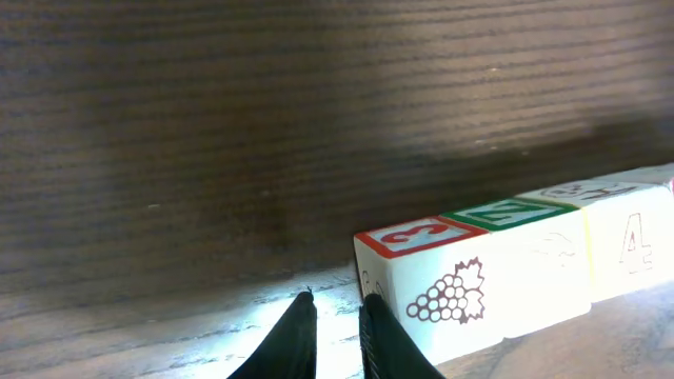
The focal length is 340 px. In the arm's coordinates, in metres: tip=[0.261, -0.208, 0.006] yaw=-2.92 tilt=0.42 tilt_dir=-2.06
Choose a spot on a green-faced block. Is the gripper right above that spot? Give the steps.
Green-faced block: pixel (501, 215)
Where the gripper would land: (321, 285)
Gap right in the image ≈ 0.050 m
Gap up in the image ≈ 0.025 m
Image right, in the arm's axes = (cos(yaw), sin(yaw)) = (cos(-2.92), sin(-2.92)) = (-0.976, -0.220)
Image up, in the arm's axes = (-sin(yaw), cos(yaw)) = (0.220, -0.976)
Move = gap right × image right + gap up × image up = 0.050 × (-0.976, -0.220) + 0.025 × (0.220, -0.976) = (-0.043, -0.035) m
Goal = tip + move = (0.261, -0.208) + (-0.043, -0.035) = (0.218, -0.243) m
Length of the move = √((-0.043)² + (-0.035)²) = 0.055 m
Lined up (within 0.02 m)? 0.055 ≥ 0.02, so no
